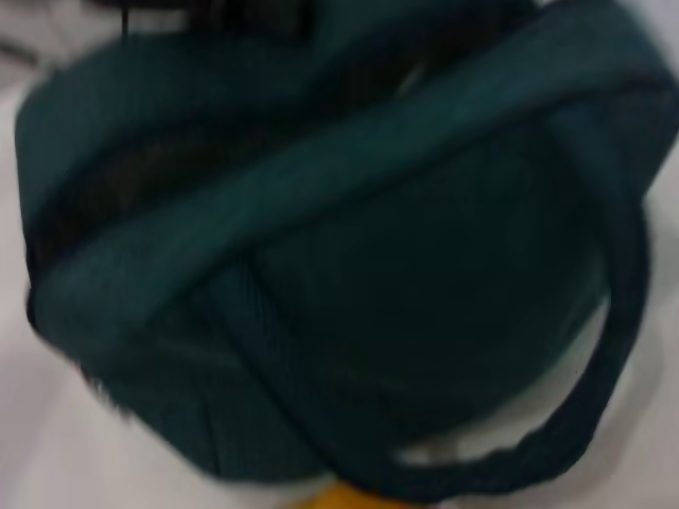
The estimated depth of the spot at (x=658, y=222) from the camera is 40.3 cm.
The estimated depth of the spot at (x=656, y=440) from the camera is 31.1 cm.
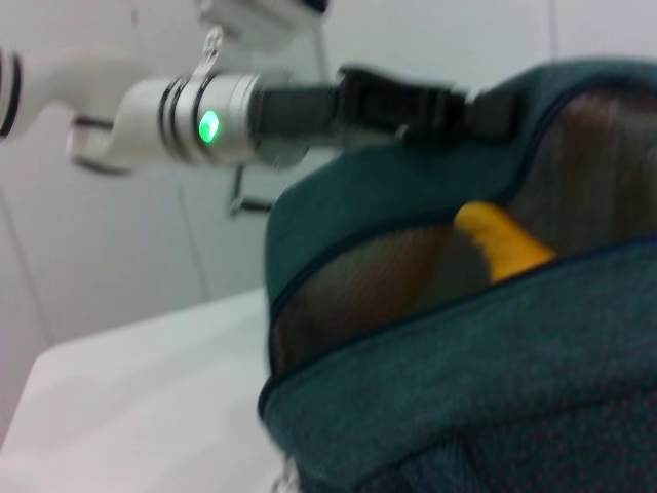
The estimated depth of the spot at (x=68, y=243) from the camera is 140.8 cm.
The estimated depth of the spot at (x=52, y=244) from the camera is 140.2 cm.
